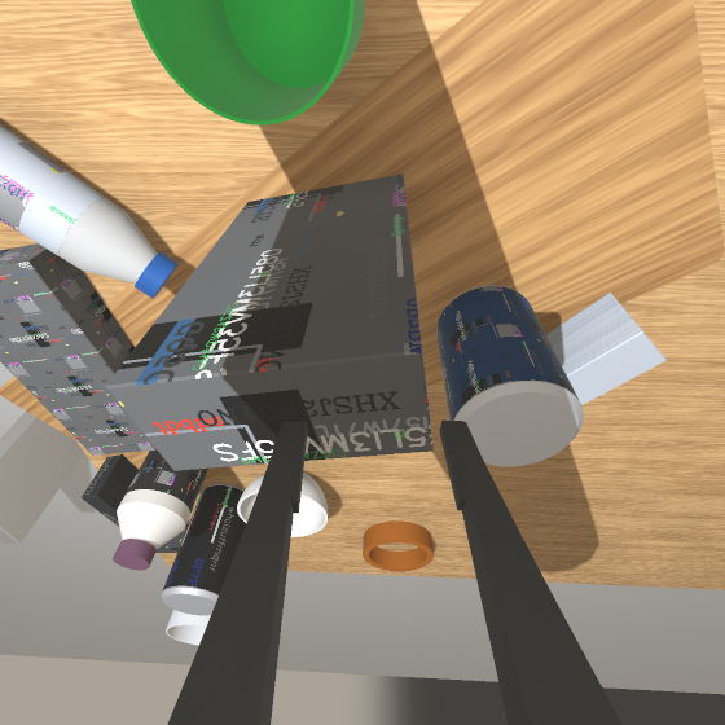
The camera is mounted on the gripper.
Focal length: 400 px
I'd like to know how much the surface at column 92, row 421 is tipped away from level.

Roughly 0°.

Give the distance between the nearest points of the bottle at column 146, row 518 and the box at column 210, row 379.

Roughly 8.5 in.

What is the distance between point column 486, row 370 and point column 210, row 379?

Roughly 6.2 in.

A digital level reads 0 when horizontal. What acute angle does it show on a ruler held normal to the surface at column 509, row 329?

Roughly 0°.

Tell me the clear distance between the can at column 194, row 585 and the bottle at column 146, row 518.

Roughly 1.7 in.

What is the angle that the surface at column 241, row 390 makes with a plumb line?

Roughly 90°.

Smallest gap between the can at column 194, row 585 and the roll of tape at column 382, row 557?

Roughly 6.0 in.

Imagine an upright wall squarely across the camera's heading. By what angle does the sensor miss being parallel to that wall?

Roughly 50°.

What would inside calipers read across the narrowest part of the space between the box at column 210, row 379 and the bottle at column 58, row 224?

Roughly 2.2 in.

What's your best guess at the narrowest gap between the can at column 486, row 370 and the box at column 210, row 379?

Roughly 2.1 in.

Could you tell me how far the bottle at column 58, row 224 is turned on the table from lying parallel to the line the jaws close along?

Roughly 41°.

